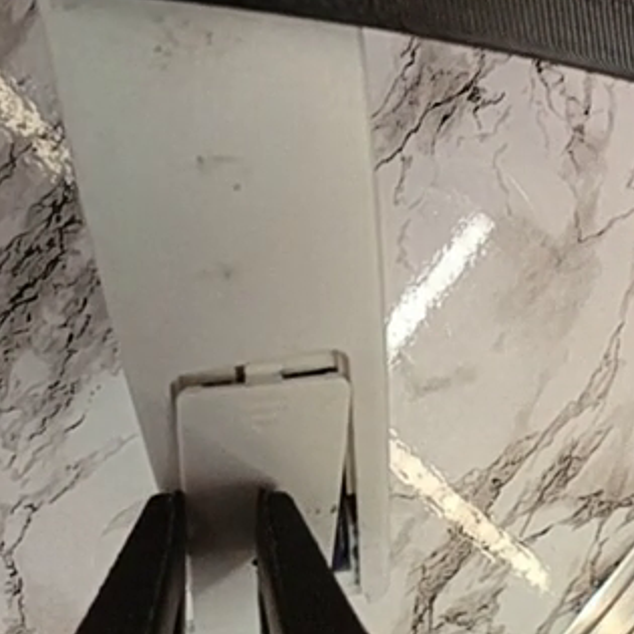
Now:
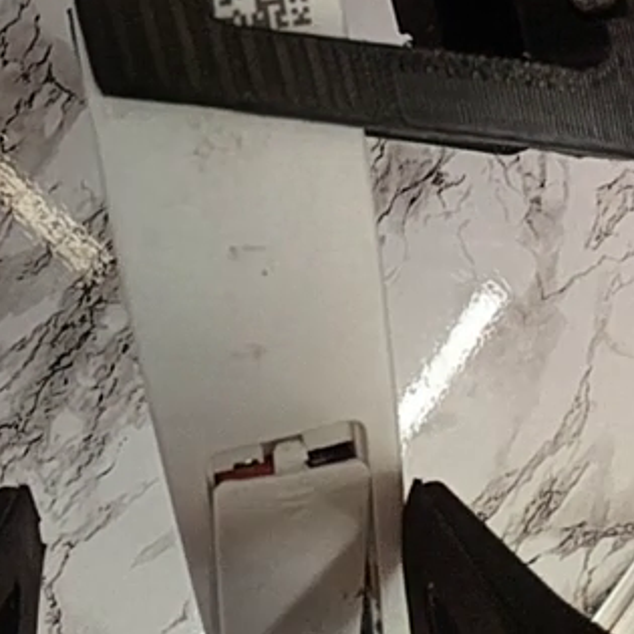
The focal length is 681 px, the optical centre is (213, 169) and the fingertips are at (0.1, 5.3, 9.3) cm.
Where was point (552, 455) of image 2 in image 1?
[575, 418]
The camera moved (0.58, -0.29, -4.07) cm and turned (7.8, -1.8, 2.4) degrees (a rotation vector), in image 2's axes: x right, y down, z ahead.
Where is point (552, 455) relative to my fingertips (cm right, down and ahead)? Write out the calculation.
In image 1: (575, 418)
Lens distortion: significant, but it mostly cancels in the depth
With the camera's turn undone = (575, 418) rotated by (-7.8, 1.8, -2.4) degrees = (639, 518)
Parallax in x = 639 - 552 = 87 px
Pixels from centre = 639 - 213 = 426 px
Depth = (focal length * move right - pixels from centre * move ahead) / parallax = (681 * 0.58 - 426 * (-4.07)) / 87 = (394.98 - (-1733.82)) / 87 = 2128.8 / 87 = 24.5 cm
Right of the camera: about 14.3 cm
Down from the camera: about 12.0 cm
From the fingertips = (right, down, depth) - fingertips = (14.3, 12.0, 24.5) - (0.1, 5.3, 9.3) = (14.2, 6.7, 15.2) cm
Is that point where the fingertips would close? no
